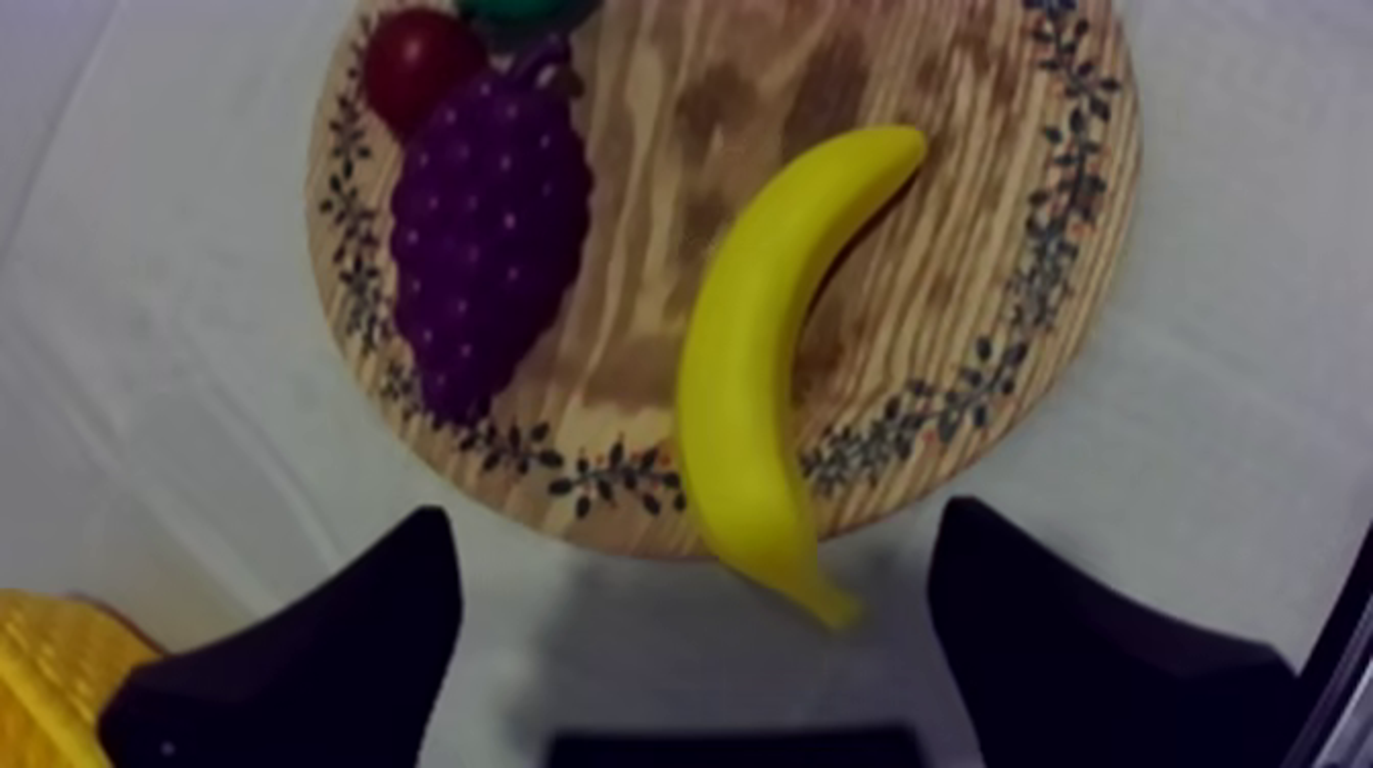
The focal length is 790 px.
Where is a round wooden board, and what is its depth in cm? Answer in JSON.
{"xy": [983, 246], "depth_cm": 25.0}
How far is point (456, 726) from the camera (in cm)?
29.2
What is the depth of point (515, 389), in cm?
29.2
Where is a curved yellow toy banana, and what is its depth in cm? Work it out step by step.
Pixel: (740, 378)
Endpoints: (755, 581), (818, 145)
Apparent size = sqrt((818 - 755)**2 + (581 - 145)**2) = 441 px
Real size ~ 14.1 cm
Depth = focal length * real size / apparent size = 790 * 14.1 / 441 = 25.3 cm
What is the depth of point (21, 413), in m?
0.402
